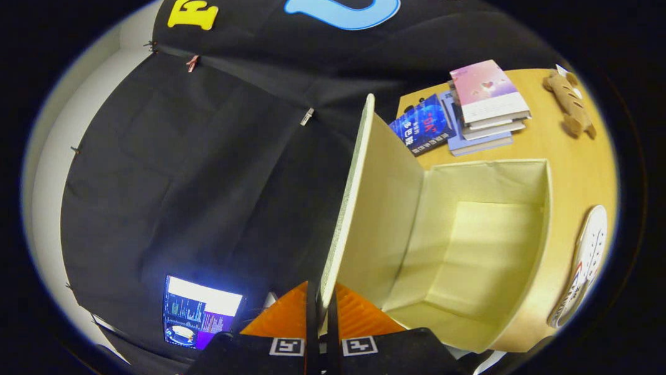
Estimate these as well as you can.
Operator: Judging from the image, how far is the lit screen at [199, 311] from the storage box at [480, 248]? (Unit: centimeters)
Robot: approximately 100.7 cm
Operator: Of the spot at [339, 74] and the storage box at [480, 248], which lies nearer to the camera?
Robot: the storage box at [480, 248]
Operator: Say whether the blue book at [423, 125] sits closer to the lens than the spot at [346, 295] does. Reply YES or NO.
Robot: NO
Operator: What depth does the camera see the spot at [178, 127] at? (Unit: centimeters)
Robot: approximately 66.8 cm
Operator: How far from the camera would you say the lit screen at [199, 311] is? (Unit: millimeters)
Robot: approximately 571 mm
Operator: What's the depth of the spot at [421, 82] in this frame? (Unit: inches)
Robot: approximately 26.8 in
